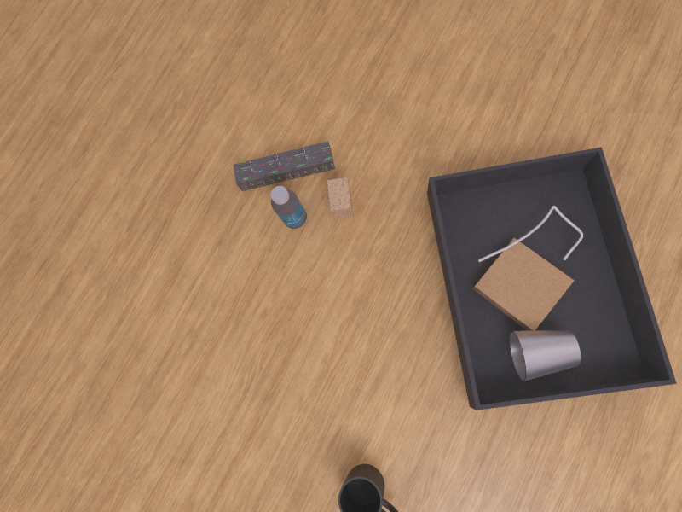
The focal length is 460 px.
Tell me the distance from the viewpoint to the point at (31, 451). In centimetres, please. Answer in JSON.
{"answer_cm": 86.6}

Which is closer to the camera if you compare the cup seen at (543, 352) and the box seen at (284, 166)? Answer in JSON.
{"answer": "cup"}

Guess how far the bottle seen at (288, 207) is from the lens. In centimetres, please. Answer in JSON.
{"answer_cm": 81.7}

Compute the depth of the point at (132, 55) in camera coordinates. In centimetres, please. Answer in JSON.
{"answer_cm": 106.6}

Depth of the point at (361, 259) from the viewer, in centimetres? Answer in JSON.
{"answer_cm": 87.7}

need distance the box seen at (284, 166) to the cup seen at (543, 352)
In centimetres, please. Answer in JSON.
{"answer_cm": 57.1}

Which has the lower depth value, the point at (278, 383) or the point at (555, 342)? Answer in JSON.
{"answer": "point at (555, 342)"}

